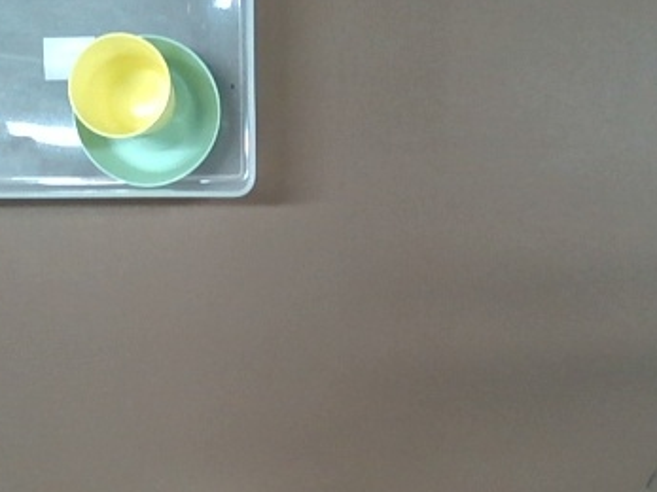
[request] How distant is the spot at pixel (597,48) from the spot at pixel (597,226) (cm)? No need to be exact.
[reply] 15 centimetres
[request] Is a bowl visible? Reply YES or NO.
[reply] YES
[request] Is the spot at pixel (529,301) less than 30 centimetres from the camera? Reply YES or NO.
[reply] NO
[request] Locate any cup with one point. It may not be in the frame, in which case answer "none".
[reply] (120,84)
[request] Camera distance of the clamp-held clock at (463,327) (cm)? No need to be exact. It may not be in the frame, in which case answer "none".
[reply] none
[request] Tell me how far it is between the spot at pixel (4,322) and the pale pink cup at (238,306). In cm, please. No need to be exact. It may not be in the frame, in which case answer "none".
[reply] none
